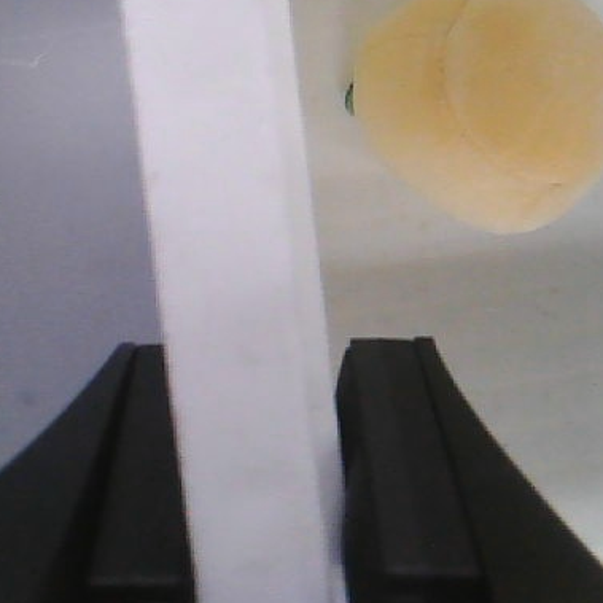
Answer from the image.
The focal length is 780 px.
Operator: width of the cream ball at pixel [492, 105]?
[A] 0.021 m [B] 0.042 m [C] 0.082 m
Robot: [C] 0.082 m
